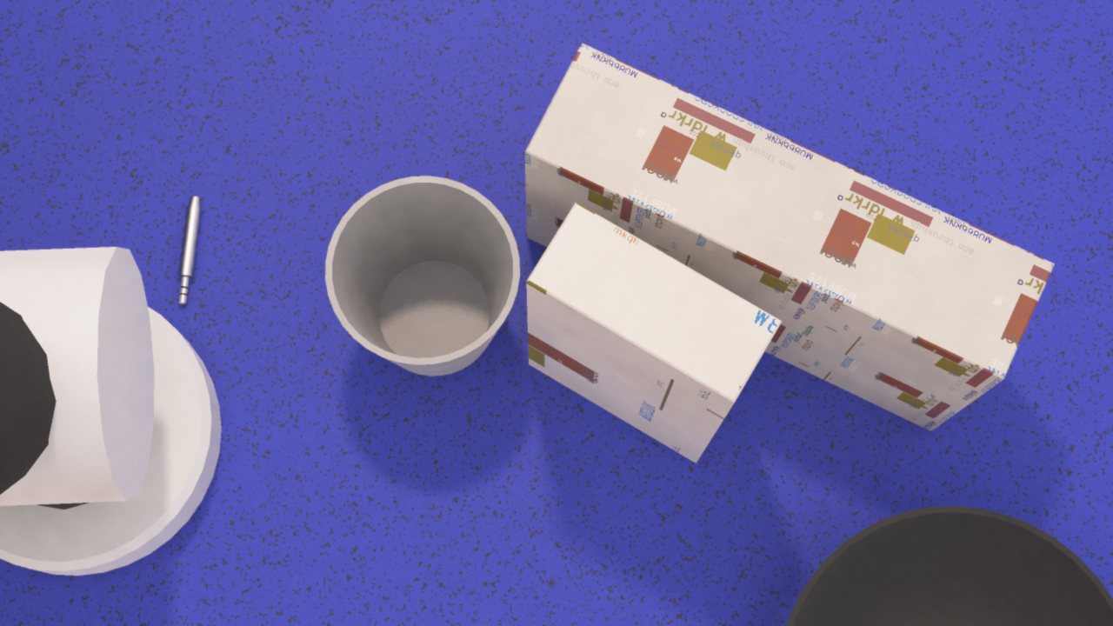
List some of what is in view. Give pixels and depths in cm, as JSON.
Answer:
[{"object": "box", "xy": [641, 332], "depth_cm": 70.9}, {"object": "plug", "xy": [189, 245], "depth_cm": 88.7}]

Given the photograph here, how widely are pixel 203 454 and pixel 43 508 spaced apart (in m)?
0.077

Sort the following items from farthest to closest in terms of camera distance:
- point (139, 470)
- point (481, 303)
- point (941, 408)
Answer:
point (481, 303), point (941, 408), point (139, 470)

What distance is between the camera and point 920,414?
857 millimetres

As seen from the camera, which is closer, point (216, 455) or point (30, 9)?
point (216, 455)

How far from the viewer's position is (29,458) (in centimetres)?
65.4

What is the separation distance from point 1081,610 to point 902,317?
7.49 inches

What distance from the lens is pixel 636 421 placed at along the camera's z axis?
2.823ft

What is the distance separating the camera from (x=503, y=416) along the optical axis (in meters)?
0.878

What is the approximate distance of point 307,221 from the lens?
2.949 feet

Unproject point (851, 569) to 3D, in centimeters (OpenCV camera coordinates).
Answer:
(13.9, 12.0, 83.6)

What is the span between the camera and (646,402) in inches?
31.66

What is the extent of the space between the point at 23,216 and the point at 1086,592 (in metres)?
0.550

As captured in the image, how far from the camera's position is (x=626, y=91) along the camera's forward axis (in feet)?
2.516

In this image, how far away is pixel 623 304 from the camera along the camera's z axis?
2.332 ft

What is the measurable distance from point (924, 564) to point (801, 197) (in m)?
0.206

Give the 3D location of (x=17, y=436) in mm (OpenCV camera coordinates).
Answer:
(-189, 44, 625)

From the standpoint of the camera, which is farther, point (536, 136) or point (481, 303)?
point (481, 303)
